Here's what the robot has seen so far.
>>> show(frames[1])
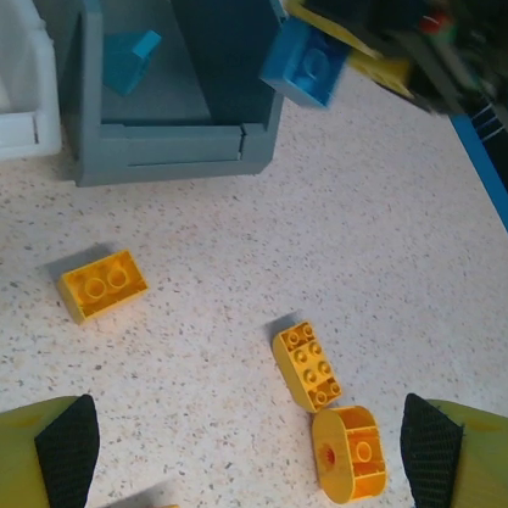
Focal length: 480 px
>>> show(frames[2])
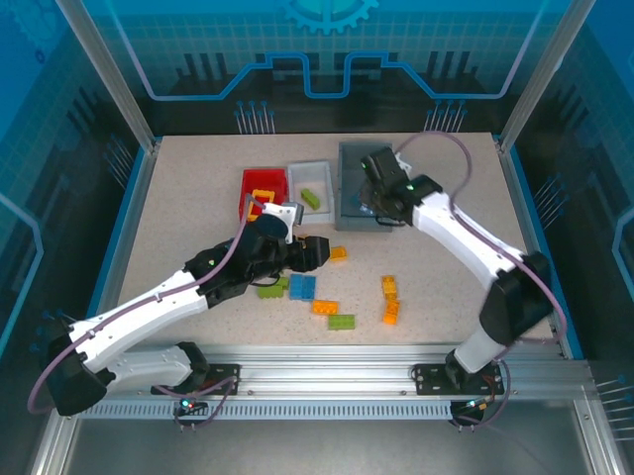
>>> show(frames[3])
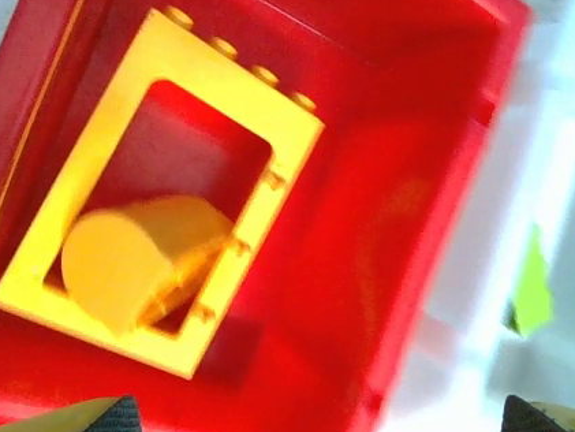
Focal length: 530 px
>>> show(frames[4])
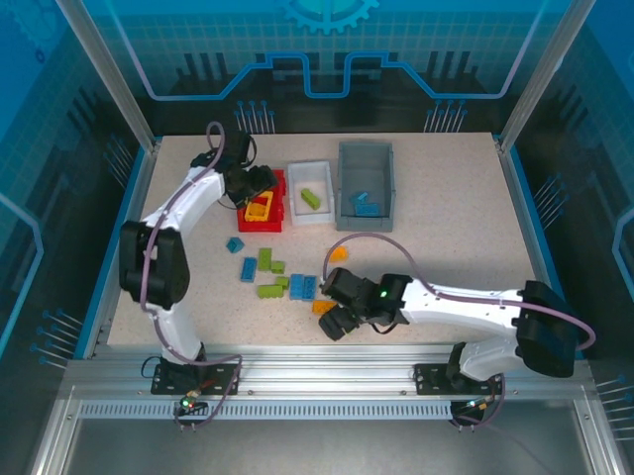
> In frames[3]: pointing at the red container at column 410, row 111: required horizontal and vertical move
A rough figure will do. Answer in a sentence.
The sideways and vertical offset from the gripper's axis to the red container at column 410, row 111 is 0.03 m right and 0.03 m up.
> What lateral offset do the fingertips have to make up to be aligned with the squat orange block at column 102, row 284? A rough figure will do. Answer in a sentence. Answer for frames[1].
The lateral offset of the squat orange block at column 102, row 284 from the gripper fingertips is 0.09 m left.
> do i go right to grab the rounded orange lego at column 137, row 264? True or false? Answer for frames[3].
False
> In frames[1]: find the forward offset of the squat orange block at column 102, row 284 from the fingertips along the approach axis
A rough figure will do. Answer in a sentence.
Along where the gripper points, the separation between its tips and the squat orange block at column 102, row 284 is 0.19 m.
